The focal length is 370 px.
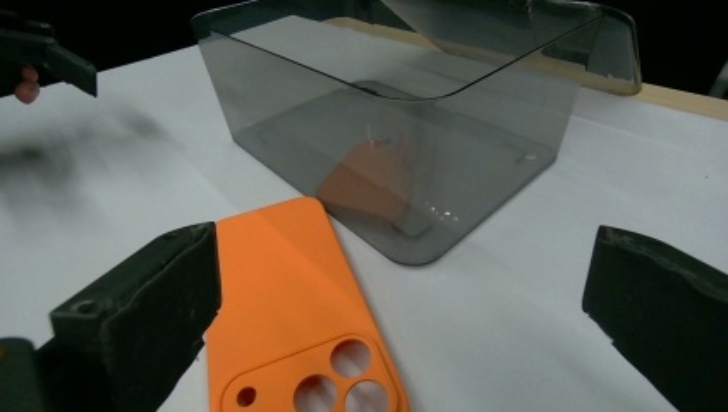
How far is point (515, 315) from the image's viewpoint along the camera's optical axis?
0.176 m

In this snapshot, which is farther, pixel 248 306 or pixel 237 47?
pixel 237 47

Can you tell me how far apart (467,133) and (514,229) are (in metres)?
0.084

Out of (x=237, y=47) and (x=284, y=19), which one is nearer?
(x=237, y=47)

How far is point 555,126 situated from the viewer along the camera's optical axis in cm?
23.1

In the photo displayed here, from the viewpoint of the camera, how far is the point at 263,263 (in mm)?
198

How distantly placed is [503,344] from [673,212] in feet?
0.474

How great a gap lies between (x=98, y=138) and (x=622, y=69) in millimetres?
465

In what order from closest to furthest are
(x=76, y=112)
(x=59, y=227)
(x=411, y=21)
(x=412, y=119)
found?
1. (x=412, y=119)
2. (x=59, y=227)
3. (x=411, y=21)
4. (x=76, y=112)

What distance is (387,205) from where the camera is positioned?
18.3cm

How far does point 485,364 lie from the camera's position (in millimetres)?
160

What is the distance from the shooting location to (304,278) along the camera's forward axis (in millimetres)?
188

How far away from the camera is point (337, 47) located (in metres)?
0.365

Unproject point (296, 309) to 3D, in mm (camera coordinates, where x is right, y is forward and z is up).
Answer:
(-31, 175, -49)

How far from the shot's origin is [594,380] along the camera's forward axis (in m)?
0.150

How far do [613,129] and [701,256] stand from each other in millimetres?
130

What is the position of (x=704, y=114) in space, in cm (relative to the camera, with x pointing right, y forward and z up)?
(27.6, 30.0, 7.4)

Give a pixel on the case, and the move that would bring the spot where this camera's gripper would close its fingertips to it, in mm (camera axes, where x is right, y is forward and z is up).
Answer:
(296, 316), offset (-40, 59, -44)
